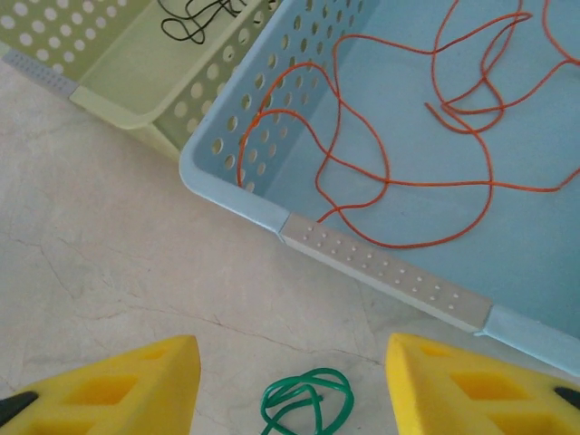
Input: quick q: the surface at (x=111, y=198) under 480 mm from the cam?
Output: yes
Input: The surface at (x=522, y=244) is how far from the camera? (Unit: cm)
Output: The depth is 19.6 cm.
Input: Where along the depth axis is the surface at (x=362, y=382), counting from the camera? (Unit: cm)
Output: The camera is 19.1 cm from the surface at (x=362, y=382).
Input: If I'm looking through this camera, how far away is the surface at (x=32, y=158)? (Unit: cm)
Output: 31.4 cm, roughly.
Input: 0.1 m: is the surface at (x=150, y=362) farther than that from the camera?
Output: no
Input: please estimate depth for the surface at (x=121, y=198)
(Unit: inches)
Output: It's 10.8 in away.
